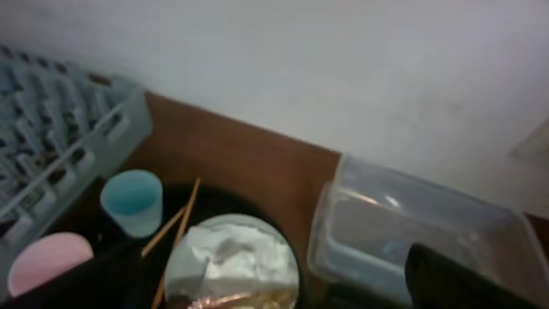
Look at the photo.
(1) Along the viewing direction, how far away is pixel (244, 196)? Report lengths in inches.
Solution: 20.2 in.
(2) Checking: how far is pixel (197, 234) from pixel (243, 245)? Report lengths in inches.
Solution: 2.9 in.
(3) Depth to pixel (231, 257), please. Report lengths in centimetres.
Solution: 42.6 cm.
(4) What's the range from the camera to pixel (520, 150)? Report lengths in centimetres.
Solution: 50.0 cm.
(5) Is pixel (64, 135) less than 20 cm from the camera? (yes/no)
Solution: No.
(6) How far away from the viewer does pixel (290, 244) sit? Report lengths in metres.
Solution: 0.462 m.
